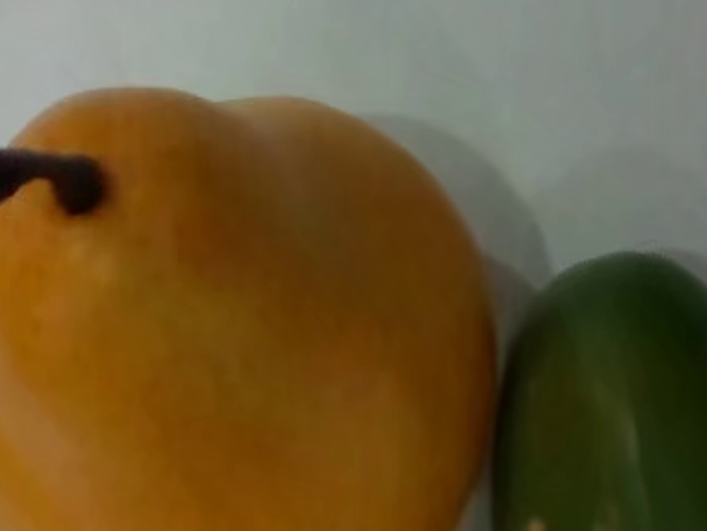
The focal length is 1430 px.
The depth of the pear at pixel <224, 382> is 16 cm.
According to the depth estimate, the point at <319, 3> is 24 cm from the camera.
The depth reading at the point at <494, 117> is 23 cm.
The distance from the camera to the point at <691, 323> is 18 cm.
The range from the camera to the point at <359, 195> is 18 cm.
